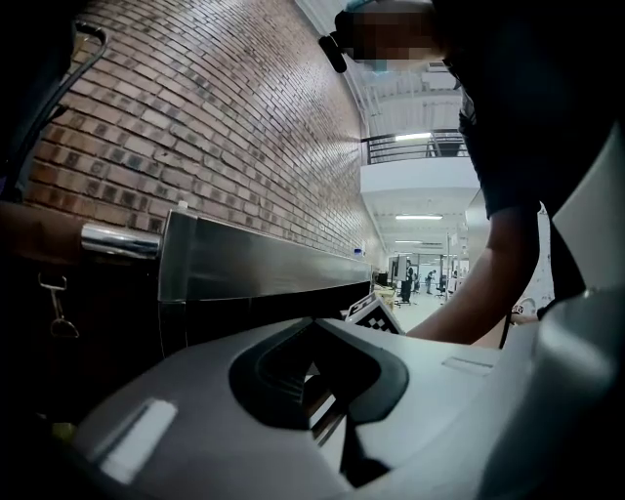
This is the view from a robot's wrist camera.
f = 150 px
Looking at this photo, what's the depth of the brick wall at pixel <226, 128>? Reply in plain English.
Looking through the camera, the brick wall at pixel <226, 128> is about 0.513 m away.

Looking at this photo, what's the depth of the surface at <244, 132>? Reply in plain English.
Looking through the camera, the surface at <244, 132> is about 0.601 m away.

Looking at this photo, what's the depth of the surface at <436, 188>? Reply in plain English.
Looking through the camera, the surface at <436, 188> is about 1.958 m away.

